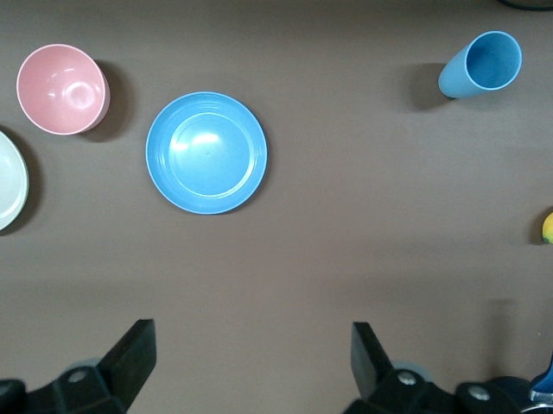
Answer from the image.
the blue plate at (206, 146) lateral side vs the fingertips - Left.
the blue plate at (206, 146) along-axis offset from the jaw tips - 0.413 meters.
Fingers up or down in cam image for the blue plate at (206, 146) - Up.
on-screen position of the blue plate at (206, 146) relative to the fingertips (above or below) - Above.
